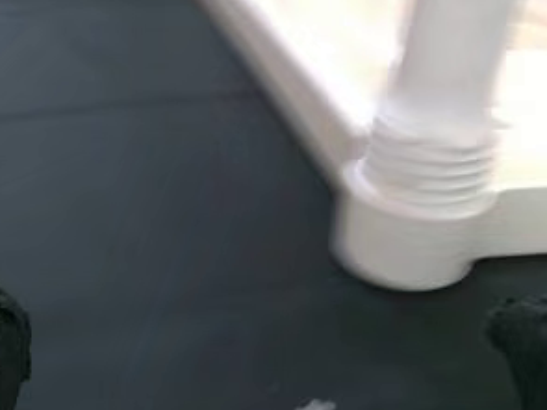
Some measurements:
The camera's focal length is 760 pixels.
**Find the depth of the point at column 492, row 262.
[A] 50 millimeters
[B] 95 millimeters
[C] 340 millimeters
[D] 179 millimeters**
[C] 340 millimeters

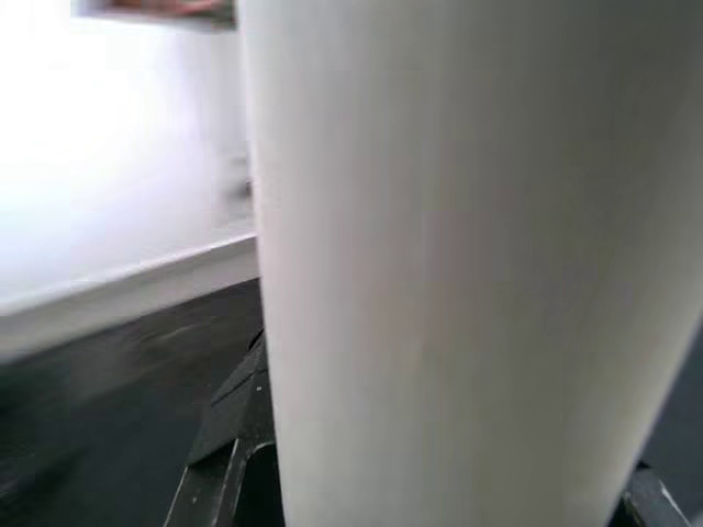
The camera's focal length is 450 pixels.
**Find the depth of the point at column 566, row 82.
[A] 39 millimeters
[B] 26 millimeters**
[A] 39 millimeters

